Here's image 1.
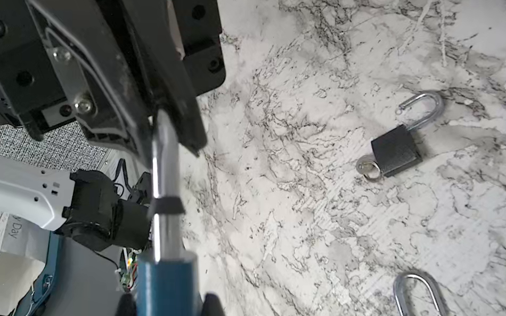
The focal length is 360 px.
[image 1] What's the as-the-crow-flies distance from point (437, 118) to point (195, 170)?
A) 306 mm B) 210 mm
A)
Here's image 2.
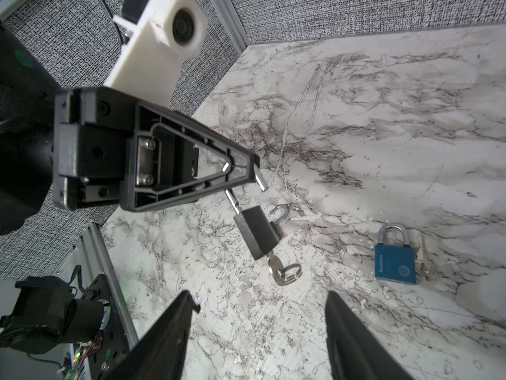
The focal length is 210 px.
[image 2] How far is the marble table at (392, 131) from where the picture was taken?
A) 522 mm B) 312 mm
B)
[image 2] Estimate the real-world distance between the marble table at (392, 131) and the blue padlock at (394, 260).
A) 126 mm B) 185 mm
B)
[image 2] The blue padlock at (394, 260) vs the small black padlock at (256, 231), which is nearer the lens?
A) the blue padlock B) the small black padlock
B)
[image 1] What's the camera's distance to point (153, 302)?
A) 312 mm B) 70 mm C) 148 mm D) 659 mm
B)
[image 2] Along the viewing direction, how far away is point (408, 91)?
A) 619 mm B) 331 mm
B)
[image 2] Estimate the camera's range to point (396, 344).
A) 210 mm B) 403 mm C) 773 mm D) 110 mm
A)
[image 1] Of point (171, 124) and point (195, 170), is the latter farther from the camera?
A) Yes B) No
A)
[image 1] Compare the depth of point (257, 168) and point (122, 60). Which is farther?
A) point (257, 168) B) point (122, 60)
A)
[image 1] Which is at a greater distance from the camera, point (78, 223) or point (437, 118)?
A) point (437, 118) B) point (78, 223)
B)
